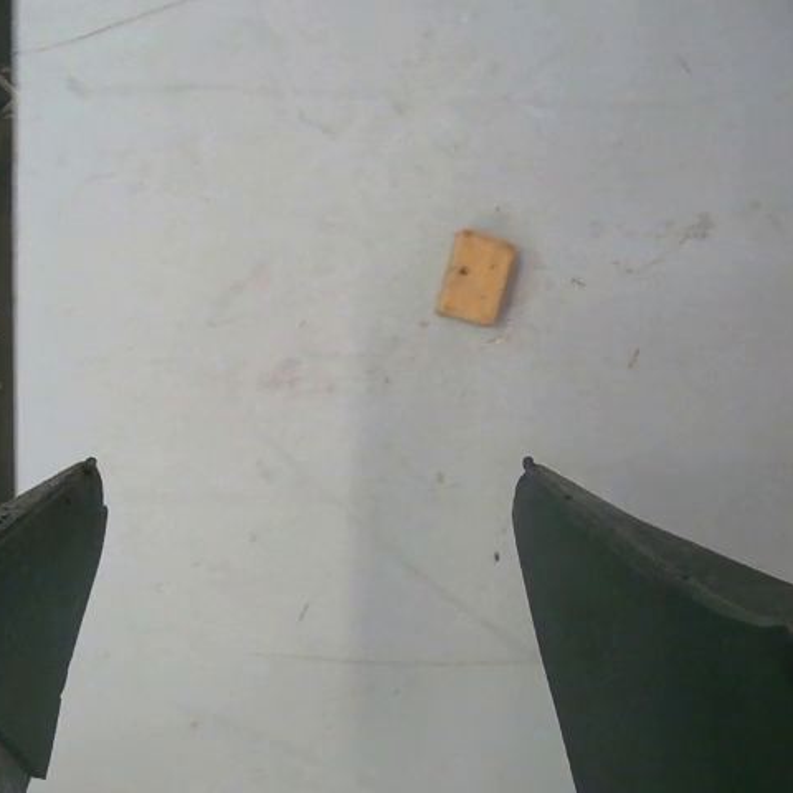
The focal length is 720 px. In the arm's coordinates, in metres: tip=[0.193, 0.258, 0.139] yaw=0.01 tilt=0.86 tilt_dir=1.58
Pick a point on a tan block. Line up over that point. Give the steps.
Tan block: pixel (476, 276)
Spot straight below the gripper: (305, 430)
Error right in the image ~ 0.064 m
Error up in the image ~ 0.059 m
Image right, in the arm's axes = (cos(yaw), sin(yaw)) = (cos(0.01), sin(0.01)) = (1.000, 0.010)
Image up, in the arm's axes = (-sin(yaw), cos(yaw)) = (-0.010, 1.000)
Move = error right * image right + error up * image up = 0.064 * (1.000, 0.010) + 0.059 * (-0.010, 1.000) = (0.063, 0.060) m
New position = tip + move = (0.193, 0.258) + (0.063, 0.060) = (0.256, 0.318) m
Length of the move = sqrt(0.063**2 + 0.060**2) = 0.087 m
Lined up to begin with (within 0.02 m)? 0.087 >= 0.02, so no
